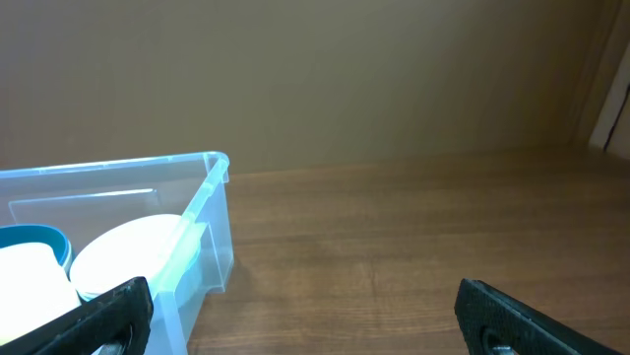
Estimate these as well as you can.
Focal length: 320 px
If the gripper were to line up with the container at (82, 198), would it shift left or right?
Left, I think.
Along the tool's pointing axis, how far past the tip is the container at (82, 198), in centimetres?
The container at (82, 198): 26.9 centimetres.
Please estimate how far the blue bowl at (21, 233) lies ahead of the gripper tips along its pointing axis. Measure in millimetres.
236 millimetres in the pointing direction.
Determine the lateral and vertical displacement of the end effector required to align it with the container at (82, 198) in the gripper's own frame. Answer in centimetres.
The gripper should go 28.5 centimetres left and 11.5 centimetres down.
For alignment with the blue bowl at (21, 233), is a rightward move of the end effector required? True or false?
False
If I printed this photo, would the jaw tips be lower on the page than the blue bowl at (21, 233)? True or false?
True.
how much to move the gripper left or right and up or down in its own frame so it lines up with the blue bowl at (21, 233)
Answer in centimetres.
Aligning the claw with the blue bowl at (21, 233) in the gripper's frame takes 34.3 centimetres left and 14.3 centimetres down.
